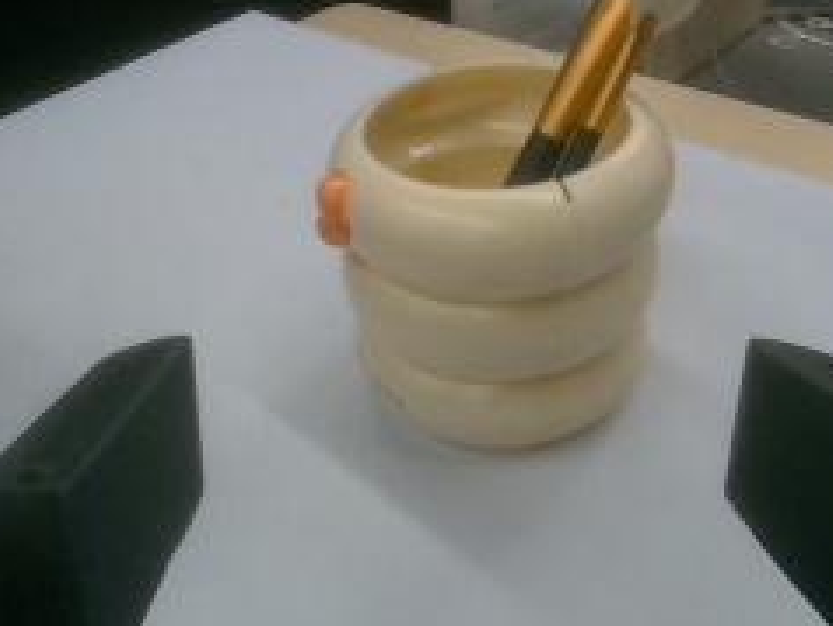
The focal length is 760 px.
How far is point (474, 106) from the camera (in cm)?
26.5
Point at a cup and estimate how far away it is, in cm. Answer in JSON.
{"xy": [502, 278], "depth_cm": 20.3}
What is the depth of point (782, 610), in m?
0.209
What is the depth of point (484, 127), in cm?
27.0
